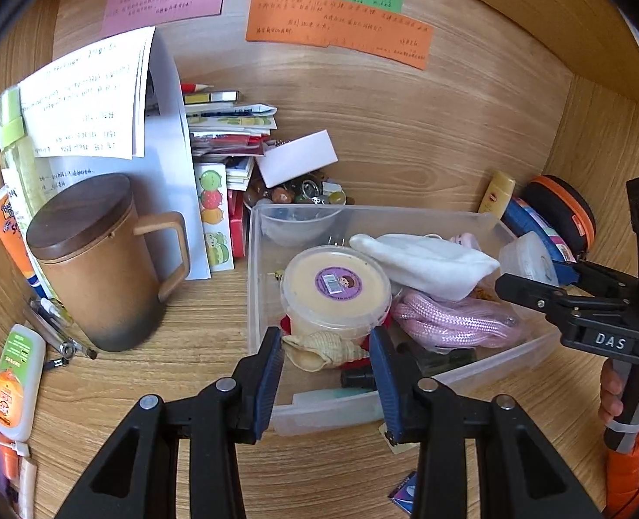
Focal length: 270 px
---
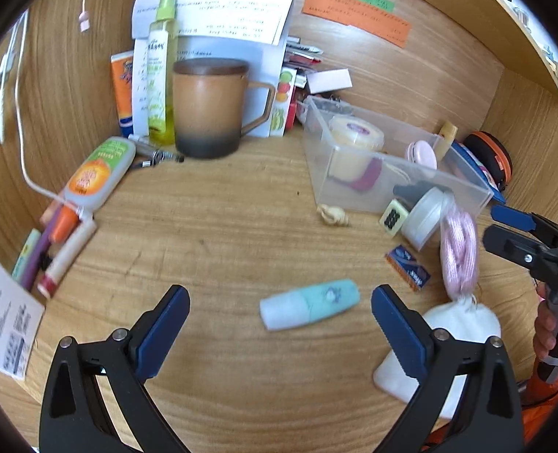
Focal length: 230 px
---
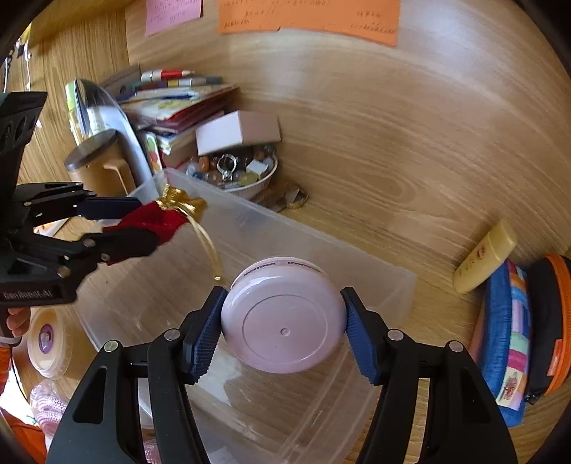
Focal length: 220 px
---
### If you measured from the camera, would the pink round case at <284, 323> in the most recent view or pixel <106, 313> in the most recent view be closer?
pink round case at <284, 323> in the most recent view

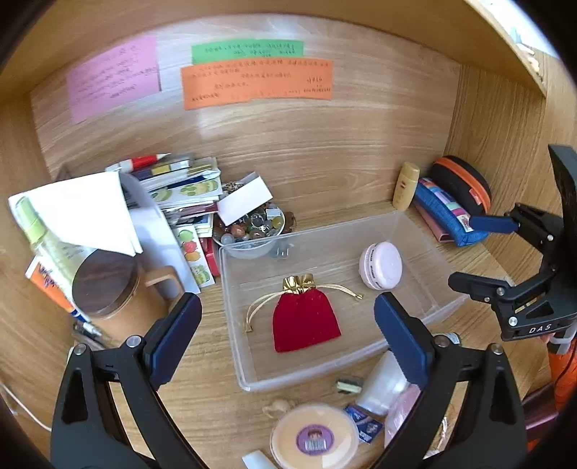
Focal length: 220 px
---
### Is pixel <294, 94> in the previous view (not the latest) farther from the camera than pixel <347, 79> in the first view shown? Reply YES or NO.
NO

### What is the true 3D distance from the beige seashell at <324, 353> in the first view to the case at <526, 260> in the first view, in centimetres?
14.8

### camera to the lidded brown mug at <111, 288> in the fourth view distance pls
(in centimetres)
15.0

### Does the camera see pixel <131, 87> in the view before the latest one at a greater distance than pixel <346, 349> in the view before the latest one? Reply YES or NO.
YES

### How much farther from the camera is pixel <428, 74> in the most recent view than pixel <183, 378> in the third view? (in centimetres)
21.4

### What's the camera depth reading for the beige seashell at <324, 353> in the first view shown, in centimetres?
14.3

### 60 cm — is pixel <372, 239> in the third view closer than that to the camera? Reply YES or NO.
YES

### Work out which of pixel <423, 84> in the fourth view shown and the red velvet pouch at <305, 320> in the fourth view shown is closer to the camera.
red velvet pouch at <305, 320> in the fourth view shown

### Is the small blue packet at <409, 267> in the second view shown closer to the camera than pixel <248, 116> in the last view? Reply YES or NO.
YES

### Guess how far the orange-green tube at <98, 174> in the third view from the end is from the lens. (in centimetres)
17.1

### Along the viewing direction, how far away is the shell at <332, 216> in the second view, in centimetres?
20.7

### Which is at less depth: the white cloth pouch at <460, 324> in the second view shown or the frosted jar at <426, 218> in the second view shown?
white cloth pouch

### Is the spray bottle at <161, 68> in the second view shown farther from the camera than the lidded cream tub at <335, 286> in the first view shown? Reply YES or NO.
YES

